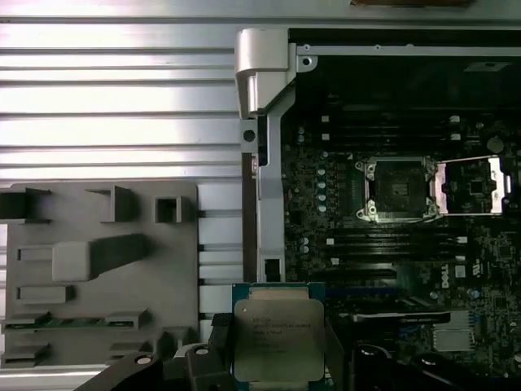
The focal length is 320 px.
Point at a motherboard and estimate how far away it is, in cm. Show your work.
Position in the image: (402, 217)
Edge pixels: (401, 114), (401, 358)
Span in the image = 358 - 114 = 244 px
Real span: about 27.8 cm
Distance = focal length * real span / span in the image = 320 * 27.8 / 244 = 36.5 cm
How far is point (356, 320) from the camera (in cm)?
29.7
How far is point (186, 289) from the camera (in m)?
0.37
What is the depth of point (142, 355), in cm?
10.4
